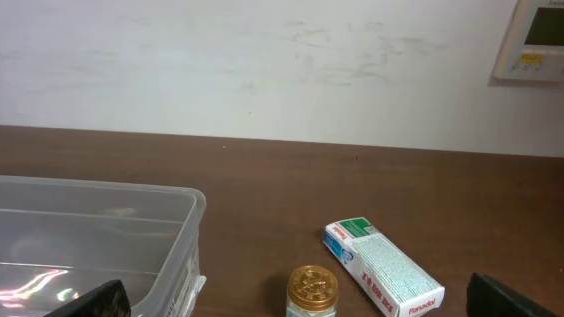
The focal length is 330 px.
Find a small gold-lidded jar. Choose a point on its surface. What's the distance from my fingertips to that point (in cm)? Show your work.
Where the fingertips would meet: pixel (283, 298), depth ≈ 9.5 cm
Small gold-lidded jar: pixel (312, 288), depth ≈ 24.8 cm
Ahead = object depth − fingertip depth = 24.8 − 9.5 = 15.3 cm
Right of the fingertips ≈ 2.2 cm
Down from the fingertips ≈ 4.9 cm
Straight-line distance = √(ahead² + right² + down²) = √(15.3² + 2.2² + 4.9²) = 16.2 cm
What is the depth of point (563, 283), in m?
0.34
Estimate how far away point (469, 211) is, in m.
0.45
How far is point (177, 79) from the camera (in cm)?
57.5
